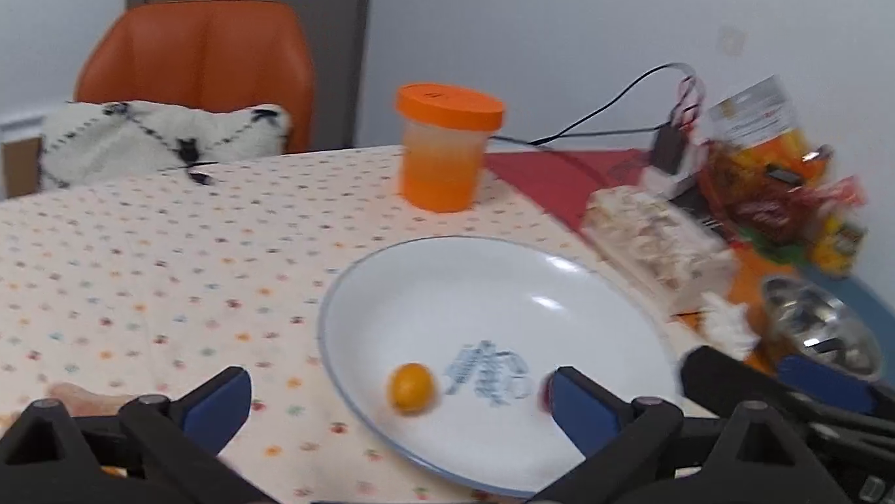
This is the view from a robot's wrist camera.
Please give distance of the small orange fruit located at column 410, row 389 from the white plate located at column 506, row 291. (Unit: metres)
0.126 metres

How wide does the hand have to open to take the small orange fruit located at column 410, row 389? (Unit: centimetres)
2.5 centimetres

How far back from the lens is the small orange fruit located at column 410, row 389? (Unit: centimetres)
23.8 centimetres

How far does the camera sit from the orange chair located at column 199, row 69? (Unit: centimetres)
83.8 centimetres

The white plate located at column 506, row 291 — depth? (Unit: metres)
0.335 metres

